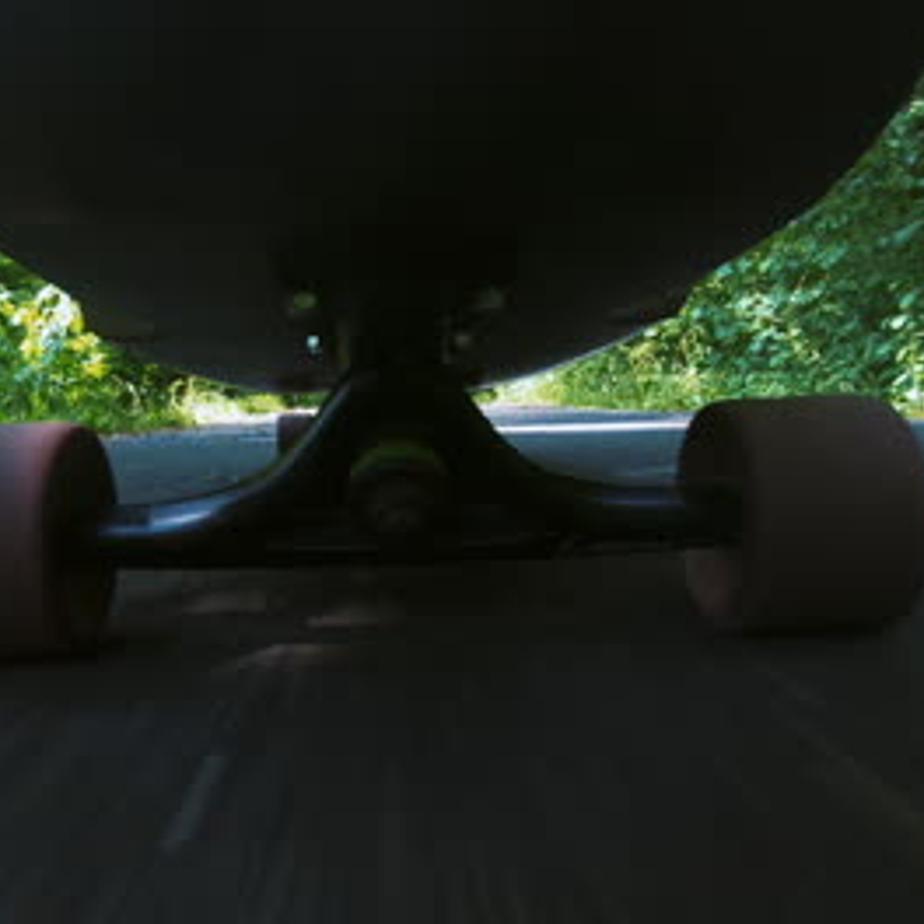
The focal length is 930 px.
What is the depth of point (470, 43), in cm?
15.9
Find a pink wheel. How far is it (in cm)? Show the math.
Position in the image: (810, 512)
Endpoints: (687, 432), (922, 589)
Size in the image = sqrt((922 - 687)**2 + (589 - 432)**2) = 283 px
Actual size ~ 6.4 cm
Depth = focal length * actual size / size in the image = 930 * 6.4 / 283 = 21.0 cm
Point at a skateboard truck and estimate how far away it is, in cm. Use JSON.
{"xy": [400, 502], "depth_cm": 20.6}
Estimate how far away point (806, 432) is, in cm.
21.3
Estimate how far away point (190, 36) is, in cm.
15.7
